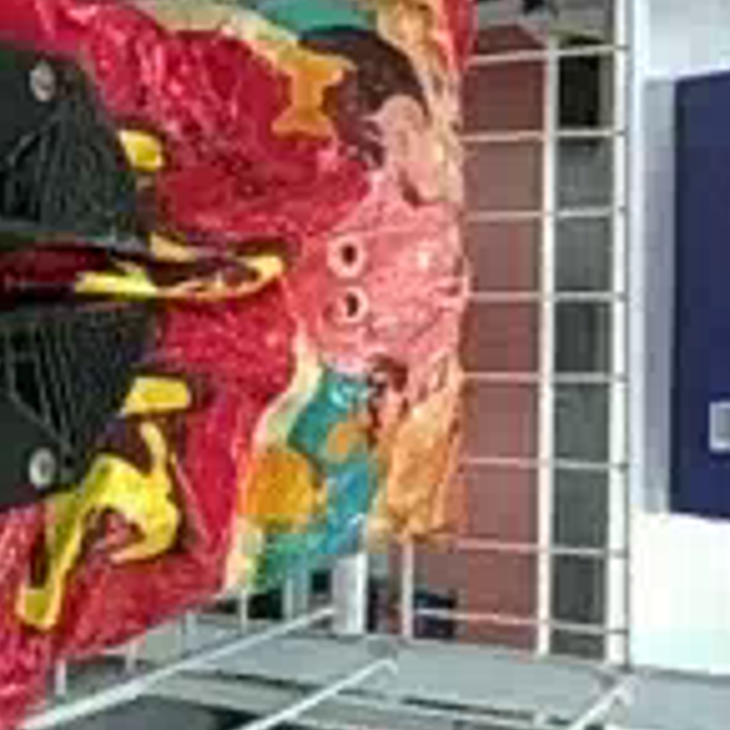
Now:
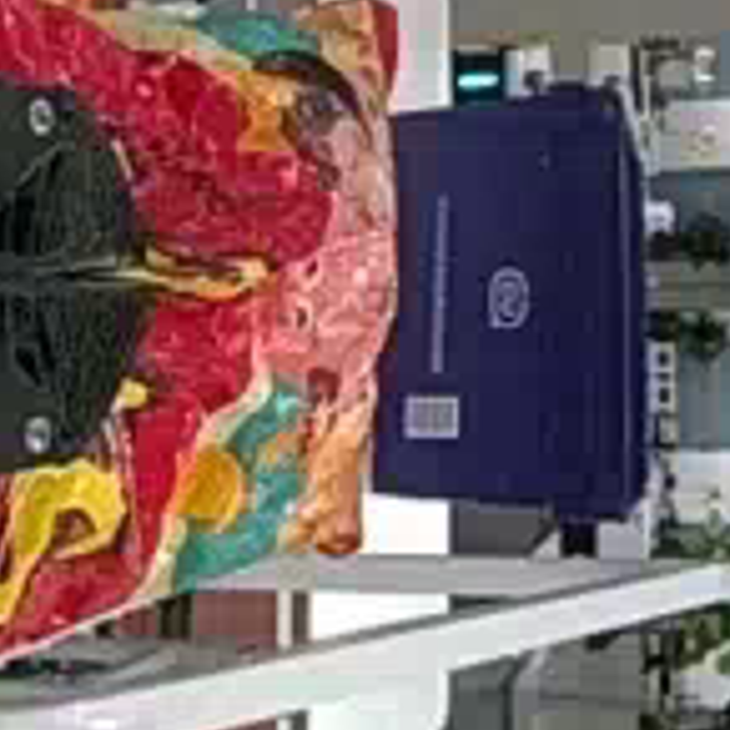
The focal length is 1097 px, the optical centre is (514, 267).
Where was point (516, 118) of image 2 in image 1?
out of view
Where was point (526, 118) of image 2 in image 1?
out of view
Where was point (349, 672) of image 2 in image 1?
out of view
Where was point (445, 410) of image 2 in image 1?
out of view
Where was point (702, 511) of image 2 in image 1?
out of view
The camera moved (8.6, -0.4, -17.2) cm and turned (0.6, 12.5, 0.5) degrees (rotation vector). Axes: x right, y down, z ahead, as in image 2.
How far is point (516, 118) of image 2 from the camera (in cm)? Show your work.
In image 1: out of view, so can't triangulate
Depth ≈ 138.5 cm
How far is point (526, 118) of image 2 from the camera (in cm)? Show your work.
In image 1: out of view, so can't triangulate
Depth ≈ 138.2 cm
